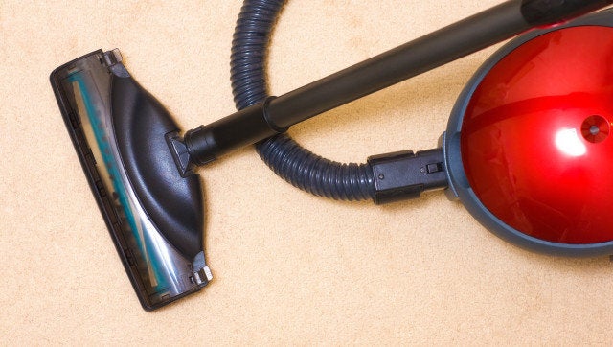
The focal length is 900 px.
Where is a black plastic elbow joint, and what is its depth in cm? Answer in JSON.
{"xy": [222, 136], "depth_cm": 90.9}
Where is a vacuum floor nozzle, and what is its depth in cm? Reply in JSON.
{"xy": [135, 176], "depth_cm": 91.7}
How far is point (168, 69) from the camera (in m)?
0.990
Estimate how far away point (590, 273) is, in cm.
98.7
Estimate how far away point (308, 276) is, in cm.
98.3
